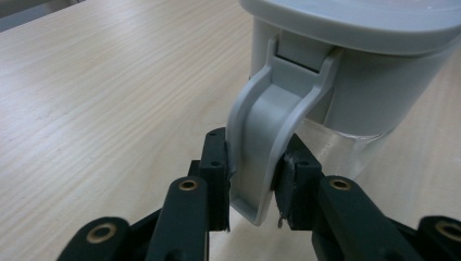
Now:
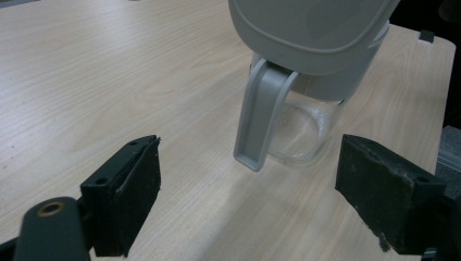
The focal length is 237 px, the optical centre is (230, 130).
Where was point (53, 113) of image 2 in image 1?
[97, 162]
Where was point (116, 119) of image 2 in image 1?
[175, 164]
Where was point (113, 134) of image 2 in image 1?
hidden
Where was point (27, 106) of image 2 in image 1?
[65, 154]
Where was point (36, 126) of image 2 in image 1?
[80, 184]
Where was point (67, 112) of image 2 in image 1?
[114, 159]
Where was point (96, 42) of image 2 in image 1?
[127, 58]
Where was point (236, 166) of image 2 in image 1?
hidden
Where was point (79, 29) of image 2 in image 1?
[105, 43]
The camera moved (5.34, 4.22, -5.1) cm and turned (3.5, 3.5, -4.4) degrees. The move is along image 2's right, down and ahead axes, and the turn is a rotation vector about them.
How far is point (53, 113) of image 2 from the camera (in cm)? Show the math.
Same point in image 1: (97, 162)
Lens distortion: small
Without the rotation = (97, 162) rotated by (-3.5, -3.5, 4.4) degrees = (73, 167)
Shift in y = 167 - 113 = 54 px
Pixels from centre = 167 - 130 = 37 px
Depth = (focal length × move down - pixels from centre × move ahead) / shift = (237 × 4.22 - 37 × (-5.1)) / 54 = (1000.14 - (-188.7)) / 54 = 1188.84 / 54 = 22.0 cm
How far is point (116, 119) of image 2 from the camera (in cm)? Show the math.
Same point in image 1: (175, 164)
Lens distortion: small
Without the rotation = (175, 164) rotated by (-3.5, -3.5, 4.4) degrees = (156, 175)
Shift in y = 175 - 119 = 56 px
Pixels from centre = 175 - 130 = 45 px
Depth = (focal length × move down - pixels from centre × move ahead) / shift = (237 × 4.22 - 45 × (-5.1)) / 56 = (1000.14 - (-229.5)) / 56 = 1229.64 / 56 = 22.0 cm
